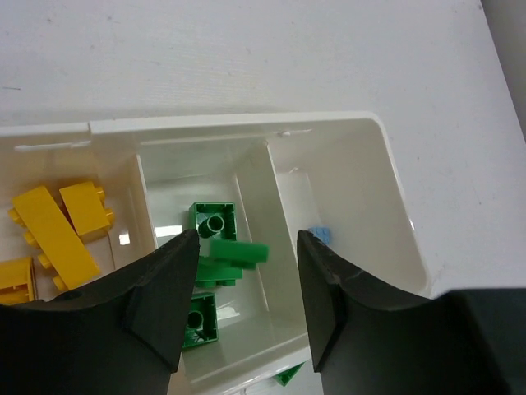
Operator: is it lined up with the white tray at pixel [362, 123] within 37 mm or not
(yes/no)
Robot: No
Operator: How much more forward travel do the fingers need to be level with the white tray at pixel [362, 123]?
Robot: Roughly 116 mm.
